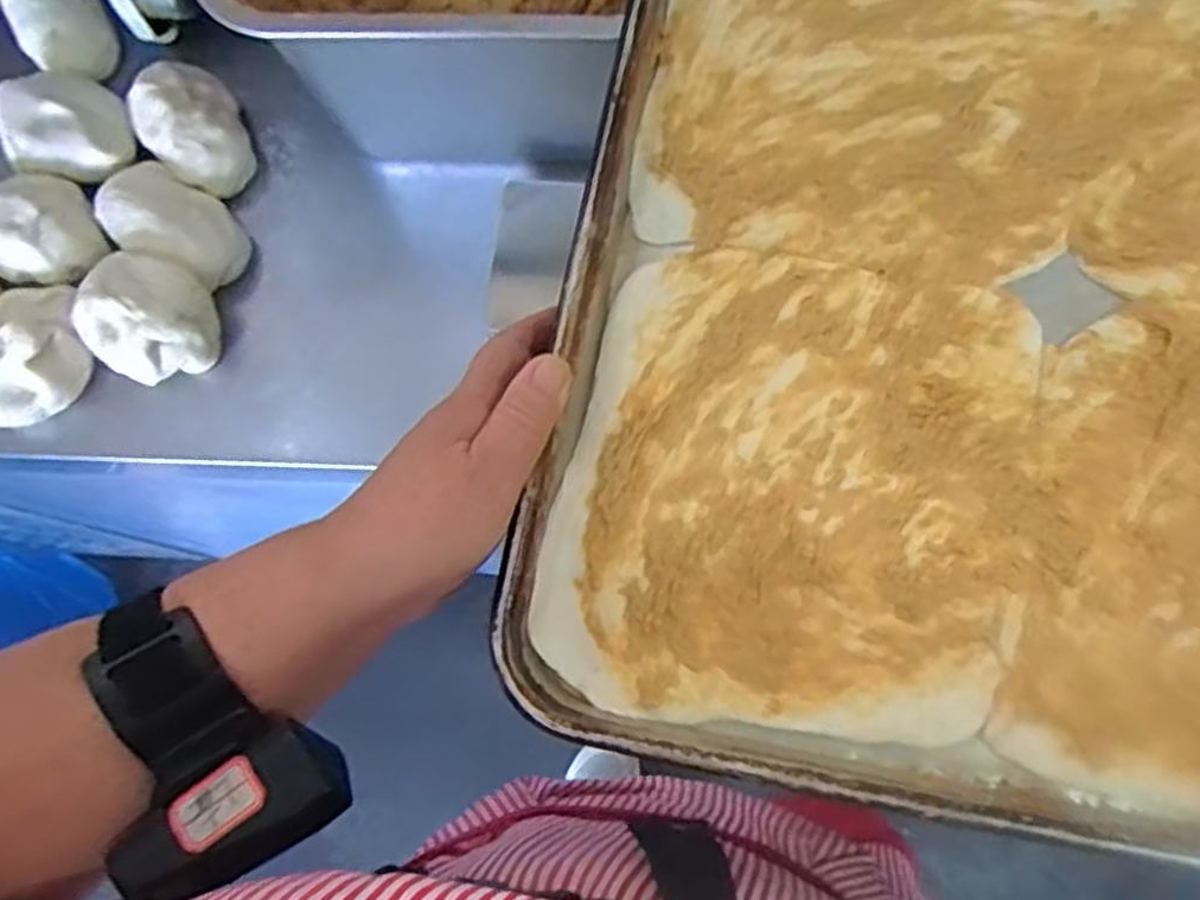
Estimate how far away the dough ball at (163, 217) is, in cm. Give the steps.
Opposite edges: (102, 184), (245, 271)
Real size: about 10.6 cm
Apparent size = sqrt((245 - 102)^2 + (271 - 184)^2) = 167 px
Focal length: about 880 px
Distance = focal length * real size / apparent size = 880 * 10.6 / 167 = 55.9 cm
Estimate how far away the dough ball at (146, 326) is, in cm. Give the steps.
Opposite edges: (70, 318), (220, 318)
Real size: about 9.1 cm
Apparent size = 220 - 70 = 150 px
Distance = focal length * real size / apparent size = 880 * 9.1 / 150 = 53.4 cm
